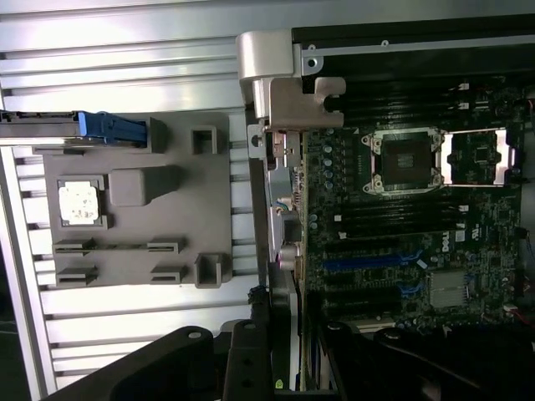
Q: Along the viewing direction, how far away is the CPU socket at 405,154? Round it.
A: About 38 cm
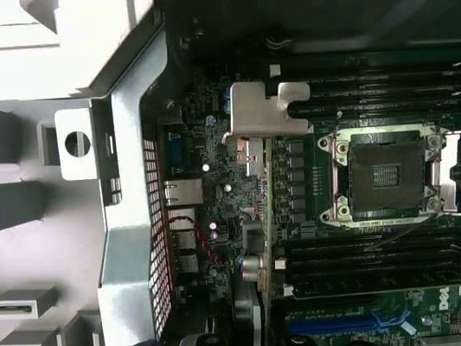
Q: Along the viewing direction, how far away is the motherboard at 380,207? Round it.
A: About 26 cm
